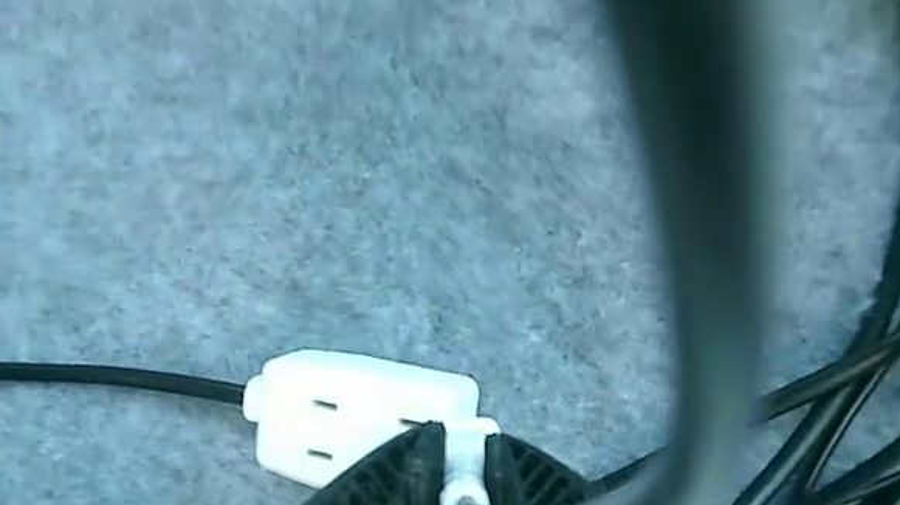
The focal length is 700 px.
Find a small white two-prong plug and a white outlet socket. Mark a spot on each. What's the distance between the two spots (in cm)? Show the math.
Small white two-prong plug: pixel (462, 494), depth ~ 11.8 cm
White outlet socket: pixel (358, 406), depth ~ 16.0 cm
Difference in the image plane ~ 2.8 cm
Depth difference = 16.0 - 11.8 = 4.2 cm
Total distance = sqrt(difference in the image plane**2 + depth difference**2) = sqrt(2.8**2 + 4.2**2) = 5.0 cm
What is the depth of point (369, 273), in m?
0.171
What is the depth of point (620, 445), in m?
0.164
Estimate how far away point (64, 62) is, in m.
0.179
